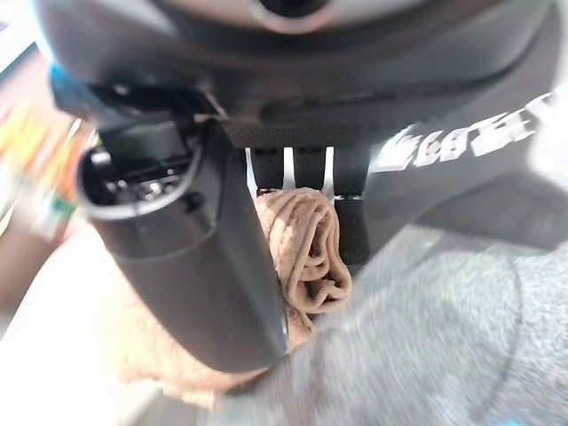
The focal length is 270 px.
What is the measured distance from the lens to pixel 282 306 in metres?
0.093

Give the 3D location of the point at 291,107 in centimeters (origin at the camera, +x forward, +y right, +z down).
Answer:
(5.4, 0.2, -2.3)

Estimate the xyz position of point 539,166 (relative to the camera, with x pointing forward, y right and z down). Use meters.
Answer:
(0.136, 0.130, -0.029)

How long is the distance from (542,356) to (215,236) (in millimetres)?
140

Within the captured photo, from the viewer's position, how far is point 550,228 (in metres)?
0.124

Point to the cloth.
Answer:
(307,253)

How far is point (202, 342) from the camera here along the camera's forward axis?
82 millimetres

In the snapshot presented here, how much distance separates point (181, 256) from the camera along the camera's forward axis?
0.060m

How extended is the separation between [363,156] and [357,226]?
3.1cm

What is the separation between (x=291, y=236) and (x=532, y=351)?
11.4 centimetres

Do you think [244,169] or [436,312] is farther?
[436,312]

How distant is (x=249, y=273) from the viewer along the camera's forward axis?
73 mm

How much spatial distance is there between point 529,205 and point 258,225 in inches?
5.48

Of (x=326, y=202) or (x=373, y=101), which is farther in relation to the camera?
(x=326, y=202)

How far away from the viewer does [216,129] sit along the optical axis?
6.1cm

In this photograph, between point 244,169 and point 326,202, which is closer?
point 244,169

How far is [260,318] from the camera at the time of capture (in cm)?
8.2

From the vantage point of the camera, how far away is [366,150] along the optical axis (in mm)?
107
